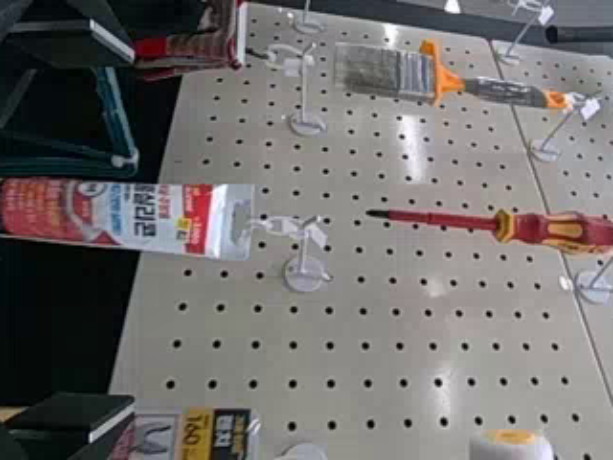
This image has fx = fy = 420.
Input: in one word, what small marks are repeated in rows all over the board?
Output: holes
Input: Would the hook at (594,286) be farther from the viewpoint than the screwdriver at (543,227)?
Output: Yes
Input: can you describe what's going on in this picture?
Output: it's a view of a light-coloured board full of small holes, with tools and packaged goods hanging from hooks. there's a paintbrush, a red and yellow screwdriver and a red and white tube with korean writing on it. dark gripper parts show along the left edge.
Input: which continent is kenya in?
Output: kenya is in africa.
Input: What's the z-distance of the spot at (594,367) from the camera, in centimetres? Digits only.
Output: 34.8
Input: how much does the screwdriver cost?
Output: can't tell from the photo
